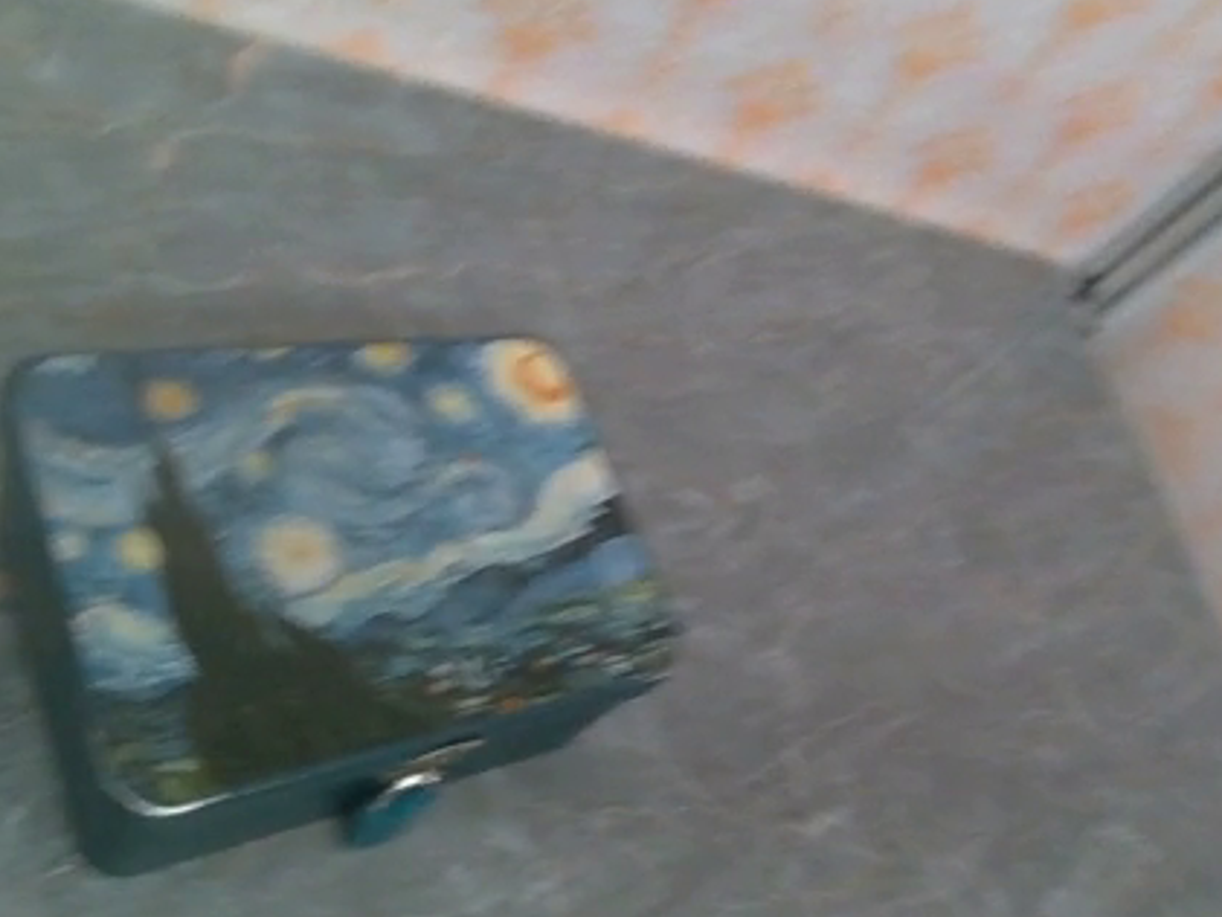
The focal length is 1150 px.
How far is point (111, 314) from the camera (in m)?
0.397
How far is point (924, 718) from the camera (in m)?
0.520
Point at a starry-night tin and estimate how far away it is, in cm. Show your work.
Location: (332, 578)
Endpoints: (21, 622), (640, 542)
Size in the image = √((640 − 21)² + (622 − 542)²) = 624 px
Real size ≈ 18.1 cm
Distance = focal length × real size ÷ size in the image = 1150 × 18.1 ÷ 624 = 33.4 cm
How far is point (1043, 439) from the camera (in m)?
0.685
